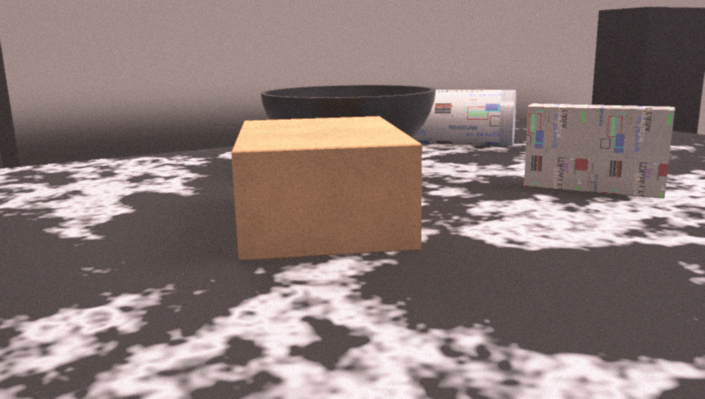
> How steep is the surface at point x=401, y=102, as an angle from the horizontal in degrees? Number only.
83
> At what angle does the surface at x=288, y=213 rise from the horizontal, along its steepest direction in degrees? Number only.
90
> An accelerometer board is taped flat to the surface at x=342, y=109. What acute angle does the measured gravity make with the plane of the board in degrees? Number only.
12
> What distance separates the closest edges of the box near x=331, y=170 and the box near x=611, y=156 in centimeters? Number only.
12.5
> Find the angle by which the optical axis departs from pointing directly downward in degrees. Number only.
76
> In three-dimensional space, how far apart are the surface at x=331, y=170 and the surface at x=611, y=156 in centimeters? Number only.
25.9
